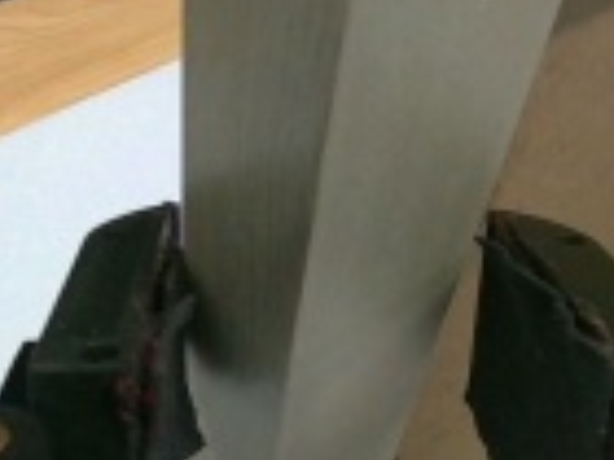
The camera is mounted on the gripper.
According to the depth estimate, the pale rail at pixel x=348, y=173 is 77 millimetres from the camera.
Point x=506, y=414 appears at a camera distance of 92 millimetres.
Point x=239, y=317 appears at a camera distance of 94 millimetres.
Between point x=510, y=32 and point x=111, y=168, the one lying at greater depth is point x=111, y=168.
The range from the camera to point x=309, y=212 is 78 millimetres.
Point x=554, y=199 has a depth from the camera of 129 millimetres.
